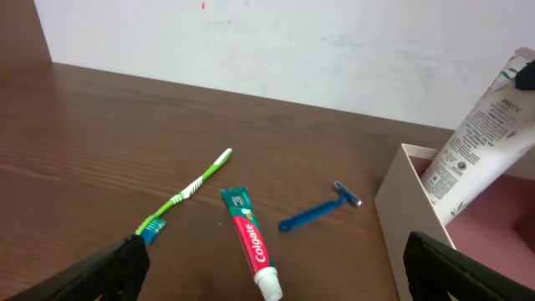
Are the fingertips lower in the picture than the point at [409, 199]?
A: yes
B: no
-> A: yes
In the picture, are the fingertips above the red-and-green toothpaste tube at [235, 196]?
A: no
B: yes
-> A: no
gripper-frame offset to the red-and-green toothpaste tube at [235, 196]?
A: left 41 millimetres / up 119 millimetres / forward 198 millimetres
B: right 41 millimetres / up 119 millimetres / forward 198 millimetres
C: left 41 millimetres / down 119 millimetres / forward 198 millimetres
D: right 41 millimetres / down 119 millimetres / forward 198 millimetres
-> C: left 41 millimetres / down 119 millimetres / forward 198 millimetres
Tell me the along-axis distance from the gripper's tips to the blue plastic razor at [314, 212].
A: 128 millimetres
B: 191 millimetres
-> B: 191 millimetres
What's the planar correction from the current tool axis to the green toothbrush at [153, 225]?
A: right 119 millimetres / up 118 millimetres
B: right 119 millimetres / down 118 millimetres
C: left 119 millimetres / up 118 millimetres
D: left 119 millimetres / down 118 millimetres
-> D: left 119 millimetres / down 118 millimetres
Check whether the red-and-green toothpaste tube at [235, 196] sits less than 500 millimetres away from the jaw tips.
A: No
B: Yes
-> B: Yes
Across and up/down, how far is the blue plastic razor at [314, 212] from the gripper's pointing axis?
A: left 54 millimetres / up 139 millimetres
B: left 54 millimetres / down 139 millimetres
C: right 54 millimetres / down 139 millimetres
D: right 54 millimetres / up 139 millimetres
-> C: right 54 millimetres / down 139 millimetres
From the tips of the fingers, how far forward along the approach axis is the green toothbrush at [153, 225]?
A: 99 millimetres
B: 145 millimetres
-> B: 145 millimetres
